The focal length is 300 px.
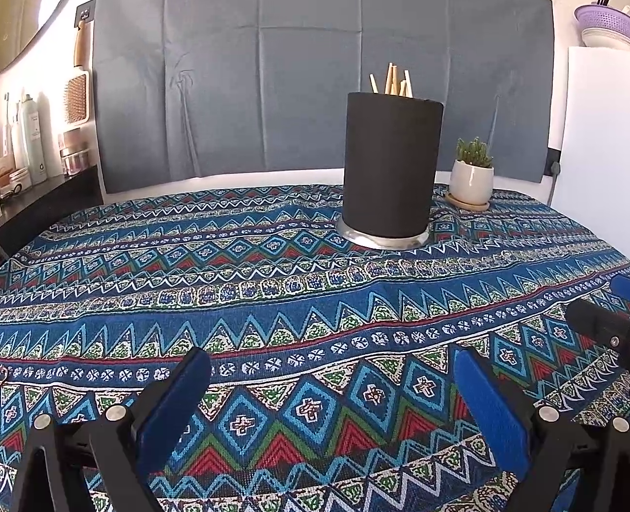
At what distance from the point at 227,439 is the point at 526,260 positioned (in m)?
0.361

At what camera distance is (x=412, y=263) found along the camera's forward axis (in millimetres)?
291

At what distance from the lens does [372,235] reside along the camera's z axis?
330 millimetres

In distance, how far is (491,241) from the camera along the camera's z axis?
34.2 centimetres

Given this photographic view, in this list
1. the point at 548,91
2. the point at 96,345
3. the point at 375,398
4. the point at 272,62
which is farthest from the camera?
the point at 548,91

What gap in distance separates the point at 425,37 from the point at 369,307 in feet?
2.036

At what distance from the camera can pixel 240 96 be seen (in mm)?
533

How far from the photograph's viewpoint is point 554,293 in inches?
9.35

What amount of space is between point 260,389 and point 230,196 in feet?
1.210

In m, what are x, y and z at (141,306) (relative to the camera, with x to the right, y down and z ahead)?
(-0.148, 0.041, 0.225)

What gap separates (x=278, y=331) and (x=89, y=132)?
0.653 metres

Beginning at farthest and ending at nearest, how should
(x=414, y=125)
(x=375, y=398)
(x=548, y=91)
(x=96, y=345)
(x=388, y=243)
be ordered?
(x=548, y=91)
(x=388, y=243)
(x=414, y=125)
(x=96, y=345)
(x=375, y=398)

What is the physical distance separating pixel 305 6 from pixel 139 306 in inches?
23.70

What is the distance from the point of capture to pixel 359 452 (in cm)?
12.7

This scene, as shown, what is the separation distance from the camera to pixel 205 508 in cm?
9.4

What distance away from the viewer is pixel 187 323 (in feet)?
0.701

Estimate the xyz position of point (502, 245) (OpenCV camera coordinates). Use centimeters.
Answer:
(23.3, -1.5, 32.7)

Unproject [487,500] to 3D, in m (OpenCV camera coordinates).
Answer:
(0.081, 0.118, 0.091)

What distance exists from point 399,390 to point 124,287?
0.256 m

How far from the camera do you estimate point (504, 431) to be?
2.49 inches

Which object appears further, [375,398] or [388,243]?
[388,243]

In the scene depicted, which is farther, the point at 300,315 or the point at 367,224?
the point at 367,224

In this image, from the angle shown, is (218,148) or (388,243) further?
(218,148)
